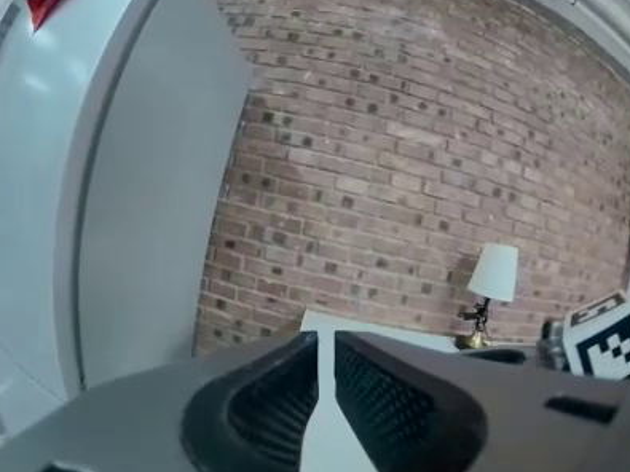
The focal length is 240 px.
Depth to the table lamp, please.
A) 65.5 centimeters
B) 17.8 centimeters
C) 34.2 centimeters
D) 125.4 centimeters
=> A
